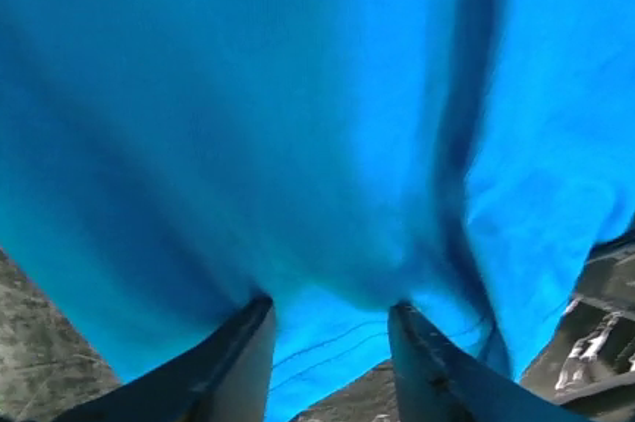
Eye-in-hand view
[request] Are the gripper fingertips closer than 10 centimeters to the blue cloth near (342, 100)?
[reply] Yes.
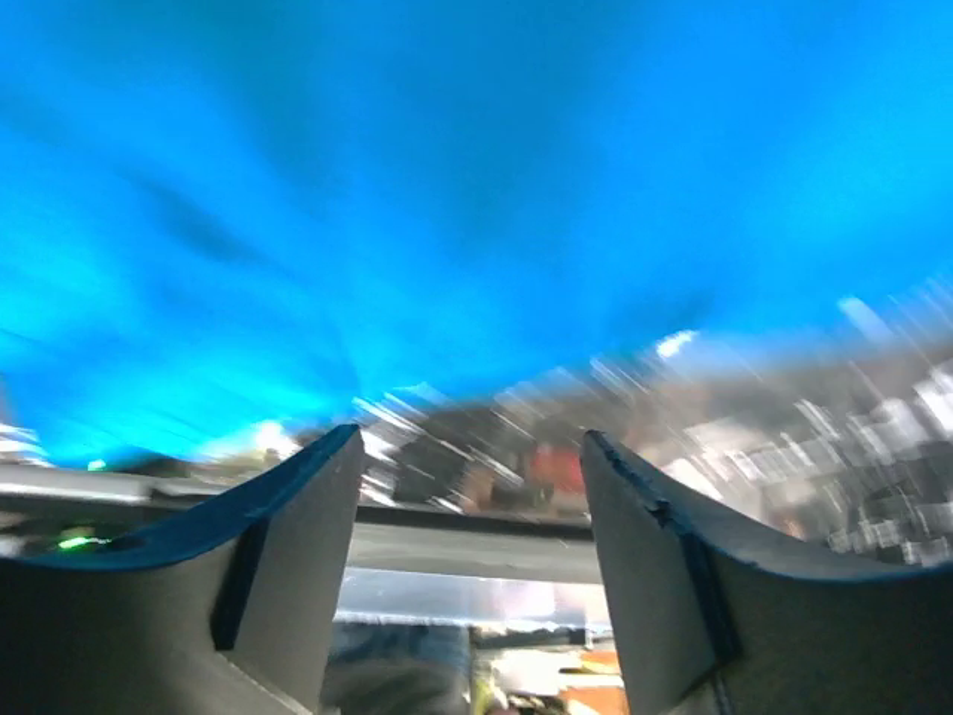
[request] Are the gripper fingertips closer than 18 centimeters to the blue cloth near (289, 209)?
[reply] Yes.
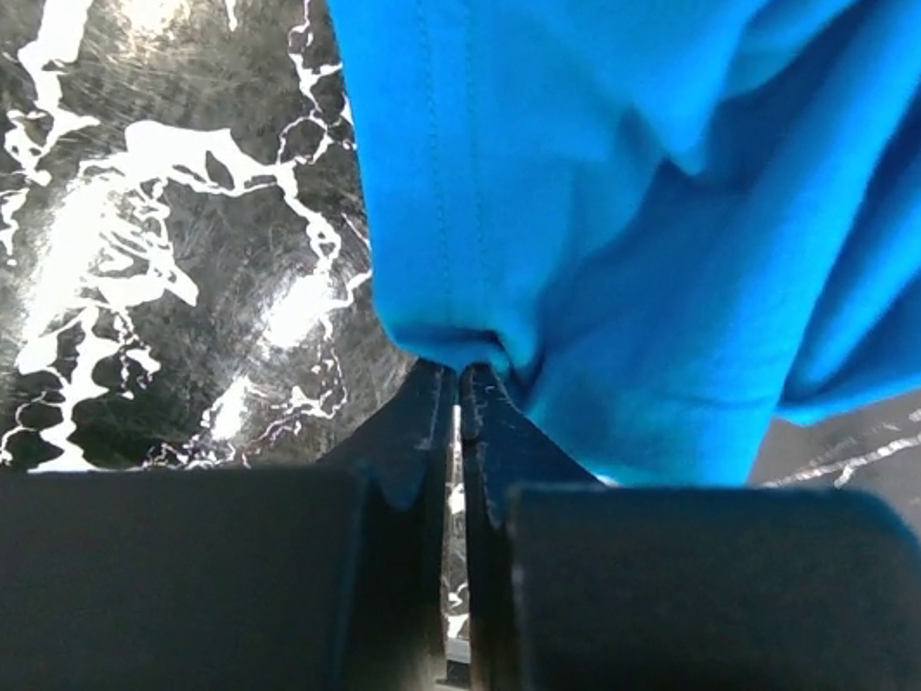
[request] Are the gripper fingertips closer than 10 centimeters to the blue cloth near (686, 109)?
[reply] Yes.
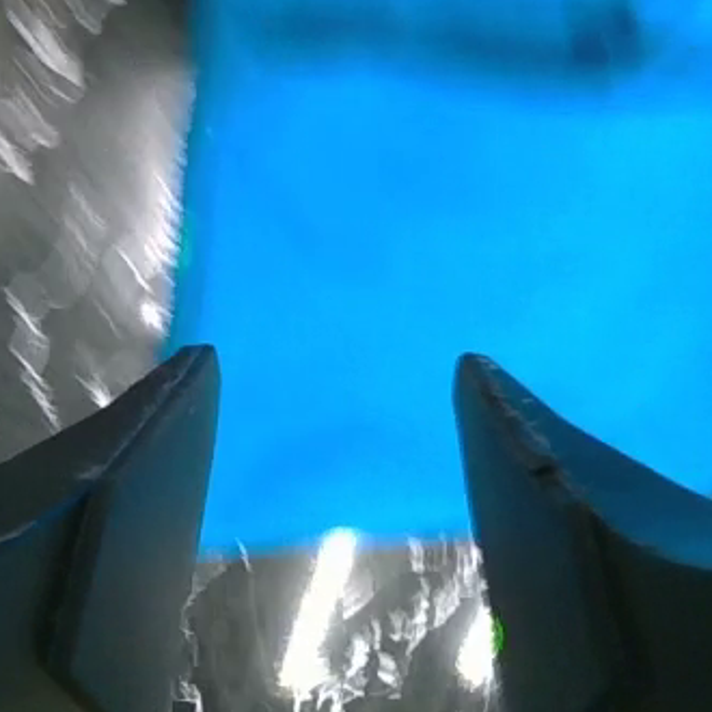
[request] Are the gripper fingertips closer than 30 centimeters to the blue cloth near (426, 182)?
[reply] Yes.
